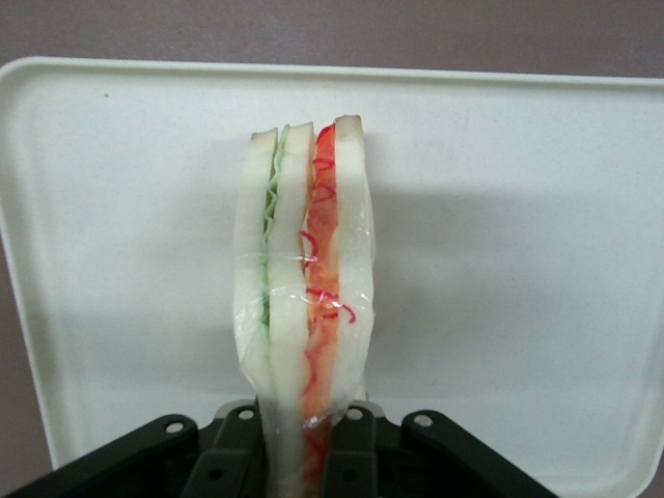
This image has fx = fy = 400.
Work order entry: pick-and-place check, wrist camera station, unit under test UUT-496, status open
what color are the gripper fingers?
The gripper fingers are black.
Judge whether the tray seen at (518, 260) lies more than 40 cm away from the camera. True or false?
false
Determine whether the spot at pixel (438, 79) is positioned farther from the camera than the spot at pixel (323, 355). True or false?
true
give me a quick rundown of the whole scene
A black two-fingered gripper at the bottom of the frame has a sandwich in clear wrap between its jaws. The sandwich has bread layers with green and orange-red fillings, plus some bright red shreds. Behind it is a whitish tray with rounded corners on a brownish surface.
Which one is deeper in the image, the spot at pixel (412, 156) or the sandwich seen at (304, 301)?
spot at pixel (412, 156)
What depth does the camera see the spot at pixel (398, 87) at? Measure in centimetres. Roughly is fine. Number only.
20
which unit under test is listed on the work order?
UUT-496
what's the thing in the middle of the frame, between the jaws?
a wrapped sandwich
